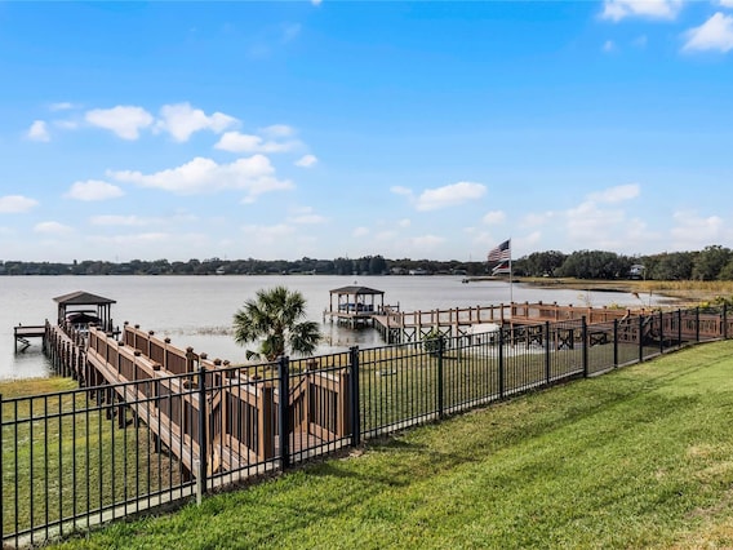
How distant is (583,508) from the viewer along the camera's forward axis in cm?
531

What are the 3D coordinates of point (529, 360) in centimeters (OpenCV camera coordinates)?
(373, 197, 1238)

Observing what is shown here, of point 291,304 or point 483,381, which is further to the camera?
point 291,304

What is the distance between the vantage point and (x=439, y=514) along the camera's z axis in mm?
5335

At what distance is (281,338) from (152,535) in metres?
13.7

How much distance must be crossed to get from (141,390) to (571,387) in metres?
9.13

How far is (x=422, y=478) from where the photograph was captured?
6.39m

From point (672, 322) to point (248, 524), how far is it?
1788 cm

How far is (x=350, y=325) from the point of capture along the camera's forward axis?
5147cm

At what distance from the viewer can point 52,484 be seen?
9.17 m

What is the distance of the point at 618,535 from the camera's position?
474 centimetres

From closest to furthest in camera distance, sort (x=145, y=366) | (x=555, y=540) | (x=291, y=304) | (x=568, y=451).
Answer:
(x=555, y=540), (x=568, y=451), (x=145, y=366), (x=291, y=304)

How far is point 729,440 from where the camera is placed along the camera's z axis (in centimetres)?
716

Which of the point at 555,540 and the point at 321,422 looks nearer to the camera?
the point at 555,540

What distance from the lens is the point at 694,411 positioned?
8.87m

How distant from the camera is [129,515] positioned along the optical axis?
5.37 meters

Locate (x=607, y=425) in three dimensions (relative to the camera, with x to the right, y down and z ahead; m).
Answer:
(3.69, 2.31, 8.31)

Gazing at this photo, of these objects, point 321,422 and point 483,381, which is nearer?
point 321,422

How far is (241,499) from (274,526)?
2.59 feet

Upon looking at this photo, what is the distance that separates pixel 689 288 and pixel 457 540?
8557 cm

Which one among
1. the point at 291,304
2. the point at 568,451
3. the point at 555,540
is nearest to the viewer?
the point at 555,540

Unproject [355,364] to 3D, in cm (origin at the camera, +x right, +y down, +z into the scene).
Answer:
(-15, 124, 749)

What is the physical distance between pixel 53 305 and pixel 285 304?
73.9 metres
